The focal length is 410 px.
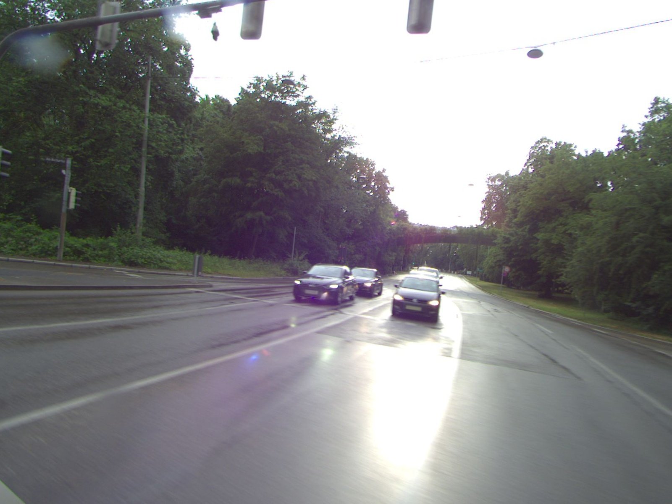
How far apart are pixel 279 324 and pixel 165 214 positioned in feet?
104

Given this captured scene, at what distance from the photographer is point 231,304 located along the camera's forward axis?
1236 centimetres

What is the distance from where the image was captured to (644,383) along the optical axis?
25.9ft

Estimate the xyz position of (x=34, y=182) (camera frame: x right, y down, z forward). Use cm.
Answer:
(-1631, -364, 2316)

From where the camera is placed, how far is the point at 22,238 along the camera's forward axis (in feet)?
62.5

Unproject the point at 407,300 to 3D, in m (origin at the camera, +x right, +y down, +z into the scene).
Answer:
(2.40, 1.56, 13.74)

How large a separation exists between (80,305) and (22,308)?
48.7 inches

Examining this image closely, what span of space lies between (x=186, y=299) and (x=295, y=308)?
10.6 ft

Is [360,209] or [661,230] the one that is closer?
[661,230]

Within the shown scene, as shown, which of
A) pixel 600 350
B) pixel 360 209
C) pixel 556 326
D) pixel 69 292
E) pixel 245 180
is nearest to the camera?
pixel 69 292

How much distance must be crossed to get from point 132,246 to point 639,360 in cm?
2222

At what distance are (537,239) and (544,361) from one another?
1634 inches

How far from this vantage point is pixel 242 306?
12.0m

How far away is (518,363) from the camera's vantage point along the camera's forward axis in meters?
8.42

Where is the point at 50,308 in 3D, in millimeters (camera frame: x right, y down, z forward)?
(-5557, 1060, 8266)

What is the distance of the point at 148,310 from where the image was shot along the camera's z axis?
969cm

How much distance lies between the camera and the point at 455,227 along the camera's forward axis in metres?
66.9

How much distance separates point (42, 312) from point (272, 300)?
7.58m

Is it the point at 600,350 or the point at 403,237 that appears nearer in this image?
the point at 600,350

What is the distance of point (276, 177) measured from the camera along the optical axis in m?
35.4

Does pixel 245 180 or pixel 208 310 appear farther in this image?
pixel 245 180

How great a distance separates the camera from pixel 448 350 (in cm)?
892

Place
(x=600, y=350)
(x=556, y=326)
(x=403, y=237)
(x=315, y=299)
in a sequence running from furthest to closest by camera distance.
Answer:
(x=403, y=237) → (x=556, y=326) → (x=315, y=299) → (x=600, y=350)
